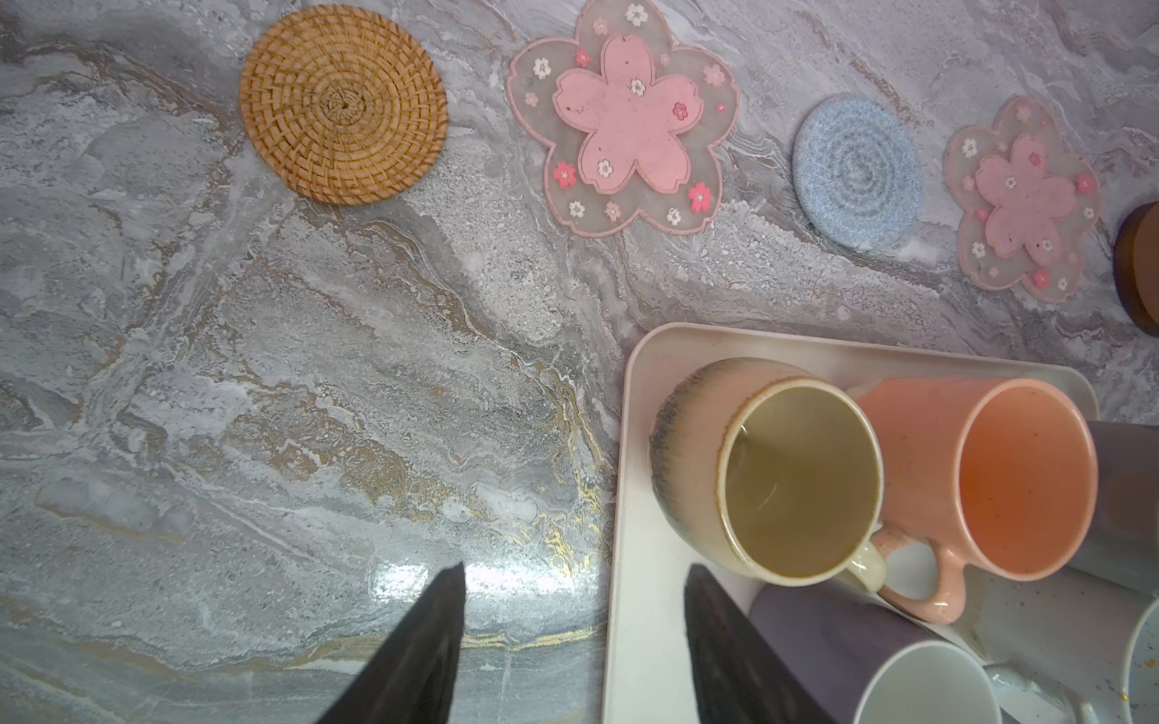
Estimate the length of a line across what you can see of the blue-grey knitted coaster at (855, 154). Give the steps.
True size ≈ 10.4 cm
Edges: (852, 96), (862, 249)
Apparent size = √((862 - 852)² + (249 - 96)²) = 153 px
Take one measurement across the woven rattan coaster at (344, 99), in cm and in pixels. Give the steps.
True size ≈ 10.6 cm
Edges: (275, 169), (413, 38)
Apparent size = √((413 - 275)² + (169 - 38)²) = 190 px
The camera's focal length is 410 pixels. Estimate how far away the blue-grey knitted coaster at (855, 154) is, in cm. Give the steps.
Distance = focal length · true size / apparent size = 410 · 10.4 / 153 = 27.9 cm
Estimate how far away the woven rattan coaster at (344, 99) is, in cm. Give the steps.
Distance = focal length · true size / apparent size = 410 · 10.6 / 190 = 22.9 cm
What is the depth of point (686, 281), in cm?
27.1
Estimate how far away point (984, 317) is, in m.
0.32
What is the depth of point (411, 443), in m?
0.24
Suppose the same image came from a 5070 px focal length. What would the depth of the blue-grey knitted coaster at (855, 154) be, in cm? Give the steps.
Distance = focal length · true size / apparent size = 5070 · 10.4 / 153 = 344.6 cm
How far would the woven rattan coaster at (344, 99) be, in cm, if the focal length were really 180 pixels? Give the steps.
Distance = focal length · true size / apparent size = 180 · 10.6 / 190 = 10.0 cm
